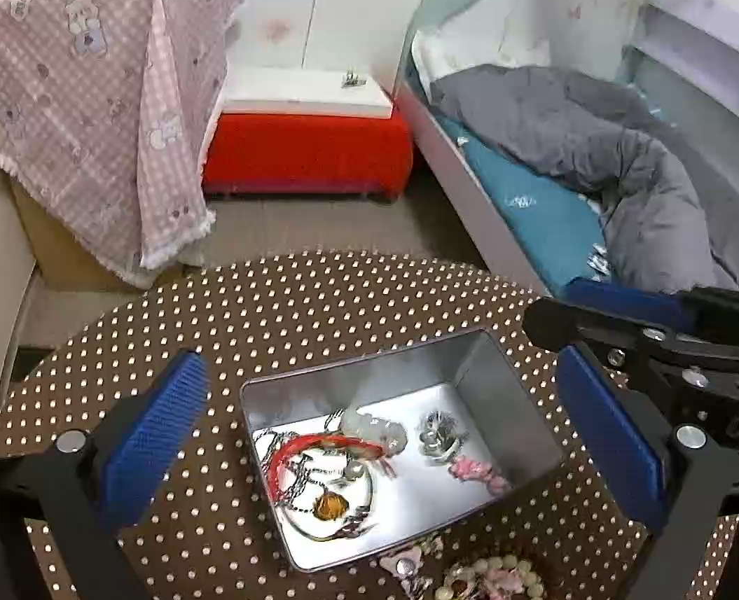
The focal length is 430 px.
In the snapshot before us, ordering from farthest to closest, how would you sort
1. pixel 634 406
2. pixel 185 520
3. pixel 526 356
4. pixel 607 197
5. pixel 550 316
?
1. pixel 607 197
2. pixel 526 356
3. pixel 185 520
4. pixel 550 316
5. pixel 634 406

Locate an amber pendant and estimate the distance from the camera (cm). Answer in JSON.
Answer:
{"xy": [329, 506], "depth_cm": 21.7}

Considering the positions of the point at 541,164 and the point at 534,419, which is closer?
the point at 534,419

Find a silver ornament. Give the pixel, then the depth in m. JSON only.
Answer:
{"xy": [440, 436], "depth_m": 0.262}

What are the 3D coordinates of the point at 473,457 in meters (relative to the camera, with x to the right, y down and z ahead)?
(0.063, 0.101, 0.255)

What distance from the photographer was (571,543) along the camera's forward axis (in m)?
0.22

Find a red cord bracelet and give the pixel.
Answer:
(296, 450)

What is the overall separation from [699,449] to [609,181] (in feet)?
3.78

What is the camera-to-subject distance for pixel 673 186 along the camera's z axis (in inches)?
30.20

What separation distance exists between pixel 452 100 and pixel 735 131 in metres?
1.19

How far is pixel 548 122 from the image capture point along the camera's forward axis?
112.3cm

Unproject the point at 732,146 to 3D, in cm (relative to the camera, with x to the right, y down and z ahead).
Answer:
(144.1, -53.2, 118.1)

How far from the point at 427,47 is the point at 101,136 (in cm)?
113.3

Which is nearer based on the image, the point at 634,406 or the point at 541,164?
the point at 634,406

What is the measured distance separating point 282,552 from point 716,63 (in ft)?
6.59

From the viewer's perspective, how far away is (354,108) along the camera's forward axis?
1275 millimetres

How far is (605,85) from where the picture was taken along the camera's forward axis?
51.16 inches

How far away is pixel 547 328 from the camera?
13.8 cm

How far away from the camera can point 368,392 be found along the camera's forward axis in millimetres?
250

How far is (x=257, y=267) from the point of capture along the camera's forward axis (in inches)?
12.91
